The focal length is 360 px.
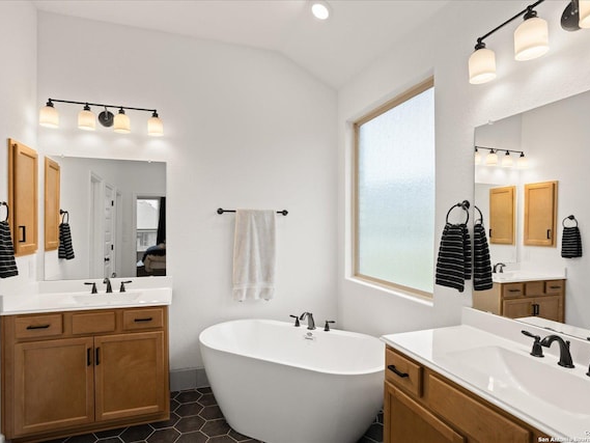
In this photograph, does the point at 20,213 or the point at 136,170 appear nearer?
the point at 20,213

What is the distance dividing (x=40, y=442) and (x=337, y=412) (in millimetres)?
1972

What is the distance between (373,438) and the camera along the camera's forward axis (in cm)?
241

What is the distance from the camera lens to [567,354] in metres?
1.43

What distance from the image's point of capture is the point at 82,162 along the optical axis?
295 centimetres

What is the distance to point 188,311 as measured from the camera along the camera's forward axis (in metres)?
3.16

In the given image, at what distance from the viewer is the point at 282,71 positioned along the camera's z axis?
3454 millimetres

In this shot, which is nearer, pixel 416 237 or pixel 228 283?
pixel 416 237

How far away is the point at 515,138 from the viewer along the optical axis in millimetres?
1780

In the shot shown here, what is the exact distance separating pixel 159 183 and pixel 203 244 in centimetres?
65

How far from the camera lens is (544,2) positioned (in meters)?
1.60

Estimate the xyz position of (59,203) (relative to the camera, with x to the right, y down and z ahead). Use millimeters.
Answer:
(-1878, -141, 2907)

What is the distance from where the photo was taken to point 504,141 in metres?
1.84

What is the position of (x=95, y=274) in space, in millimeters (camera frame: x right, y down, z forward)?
(-1623, 431, 2968)

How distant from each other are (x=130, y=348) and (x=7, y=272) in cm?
89

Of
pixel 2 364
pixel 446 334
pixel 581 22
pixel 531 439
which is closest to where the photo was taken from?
pixel 531 439

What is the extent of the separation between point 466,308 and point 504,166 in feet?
2.61

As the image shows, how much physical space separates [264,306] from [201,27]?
2501 mm

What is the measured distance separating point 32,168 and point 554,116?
3235 mm

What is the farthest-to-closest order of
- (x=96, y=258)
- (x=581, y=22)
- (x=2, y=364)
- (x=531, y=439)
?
(x=96, y=258), (x=2, y=364), (x=581, y=22), (x=531, y=439)

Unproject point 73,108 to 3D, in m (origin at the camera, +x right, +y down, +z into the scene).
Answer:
(-1.77, -0.90, 2.90)

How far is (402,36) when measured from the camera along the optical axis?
2579 mm

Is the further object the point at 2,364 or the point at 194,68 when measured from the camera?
the point at 194,68
